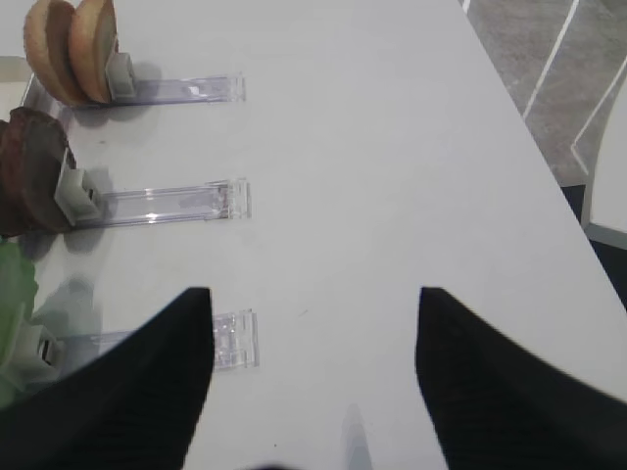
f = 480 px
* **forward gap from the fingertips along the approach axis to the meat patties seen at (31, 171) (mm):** 182
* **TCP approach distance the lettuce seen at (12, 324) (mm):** 112
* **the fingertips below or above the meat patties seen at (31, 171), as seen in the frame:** below
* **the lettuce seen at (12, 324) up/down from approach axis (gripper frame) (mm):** down by 66
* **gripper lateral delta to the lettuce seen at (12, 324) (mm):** left by 155
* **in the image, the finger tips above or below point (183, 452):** above
